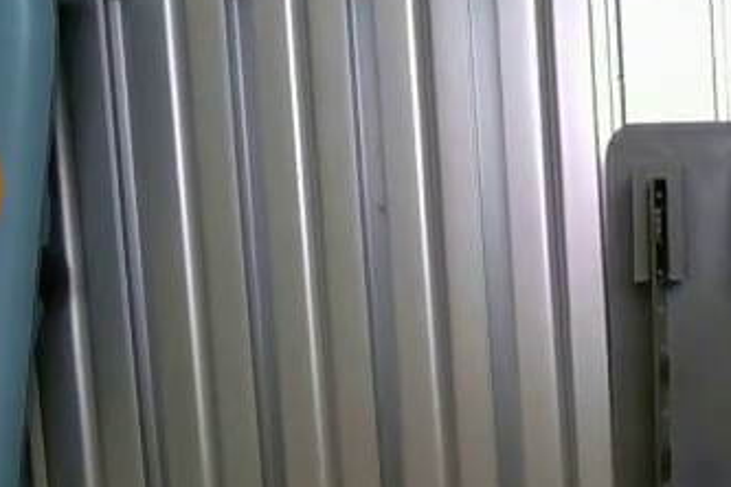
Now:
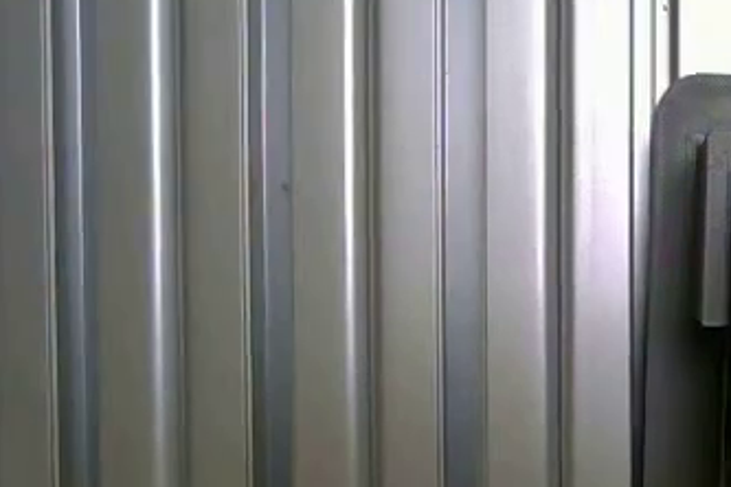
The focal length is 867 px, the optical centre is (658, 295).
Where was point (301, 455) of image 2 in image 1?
[403, 373]
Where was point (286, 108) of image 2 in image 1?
[380, 158]
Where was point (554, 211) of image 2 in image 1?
[551, 214]
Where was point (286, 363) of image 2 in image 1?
[390, 317]
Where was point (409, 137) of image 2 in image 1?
[458, 172]
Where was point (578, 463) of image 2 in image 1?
[574, 371]
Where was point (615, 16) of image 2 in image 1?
[582, 88]
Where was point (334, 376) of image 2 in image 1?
[420, 324]
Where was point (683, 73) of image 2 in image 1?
[627, 122]
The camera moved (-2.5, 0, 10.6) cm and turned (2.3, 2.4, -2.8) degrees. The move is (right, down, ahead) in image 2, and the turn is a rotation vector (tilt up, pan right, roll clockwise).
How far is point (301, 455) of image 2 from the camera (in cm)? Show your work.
Same point in image 1: (403, 373)
Lens distortion: small
With the camera's turn undone = (403, 373) rotated by (-2.3, -2.4, 2.8) degrees = (357, 396)
Shift in y = 396 - 455 = -59 px
Pixels from centre = 396 - 295 = 101 px
Depth = (focal length × move down - pixels from centre × move ahead) / shift = (867 × 0 - 101 × 10.6) / (-59) = (0 - 1070.6) / (-59) = -1070.6 / (-59) = 18.1 cm
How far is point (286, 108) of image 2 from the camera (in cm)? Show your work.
Same point in image 1: (380, 158)
Lens distortion: small
With the camera's turn undone = (380, 158) rotated by (-2.3, -2.4, 2.8) degrees = (347, 177)
Shift in y = 177 - 108 = 69 px
Pixels from centre = 177 - 295 = -118 px
Depth = (focal length × move down - pixels from centre × move ahead) / shift = (867 × 0 - (-118) × 10.6) / 69 = (0 - (-1250.8)) / 69 = 1250.8 / 69 = 18.1 cm
